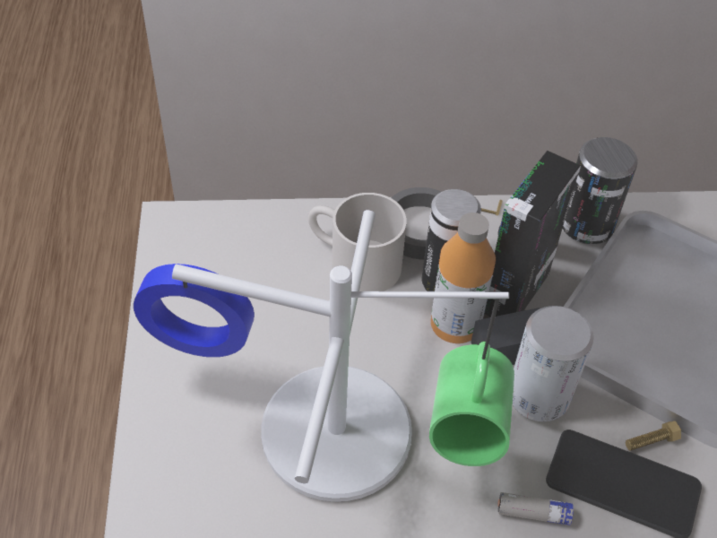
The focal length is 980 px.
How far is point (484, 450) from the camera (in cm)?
90.6
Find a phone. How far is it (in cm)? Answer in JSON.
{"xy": [625, 483], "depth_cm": 97.4}
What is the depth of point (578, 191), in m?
1.130
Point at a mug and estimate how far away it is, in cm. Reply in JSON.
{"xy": [384, 230], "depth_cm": 115.0}
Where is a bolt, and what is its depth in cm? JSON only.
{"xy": [655, 436], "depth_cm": 100.1}
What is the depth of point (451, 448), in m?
0.907
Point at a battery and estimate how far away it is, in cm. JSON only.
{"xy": [535, 508], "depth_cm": 94.1}
